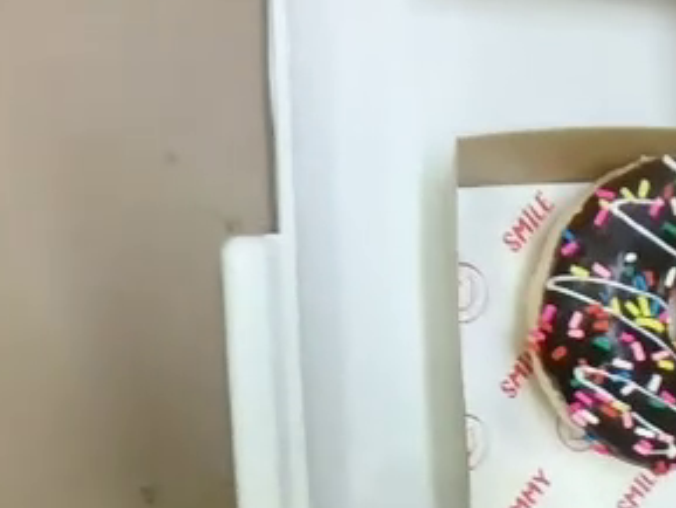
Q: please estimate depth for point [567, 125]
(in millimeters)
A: 226
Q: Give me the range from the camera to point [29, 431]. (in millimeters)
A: 221
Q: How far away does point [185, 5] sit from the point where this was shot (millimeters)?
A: 227
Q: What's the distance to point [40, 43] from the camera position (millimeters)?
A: 223
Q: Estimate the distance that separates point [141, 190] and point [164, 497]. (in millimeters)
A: 84
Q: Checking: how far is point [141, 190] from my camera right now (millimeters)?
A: 226
